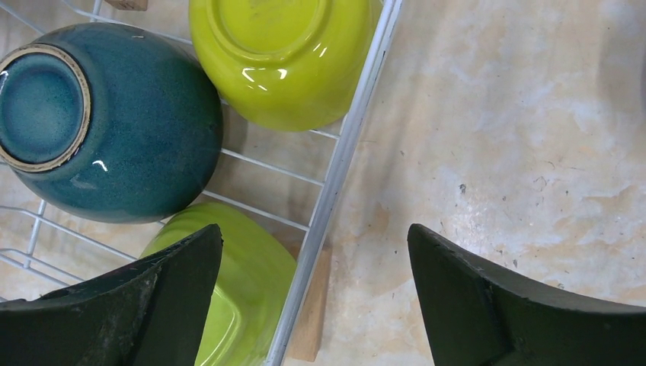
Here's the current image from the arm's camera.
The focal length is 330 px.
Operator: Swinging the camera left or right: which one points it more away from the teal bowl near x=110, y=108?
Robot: right
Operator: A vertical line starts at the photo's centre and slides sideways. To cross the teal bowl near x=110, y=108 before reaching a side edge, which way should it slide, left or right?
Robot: left
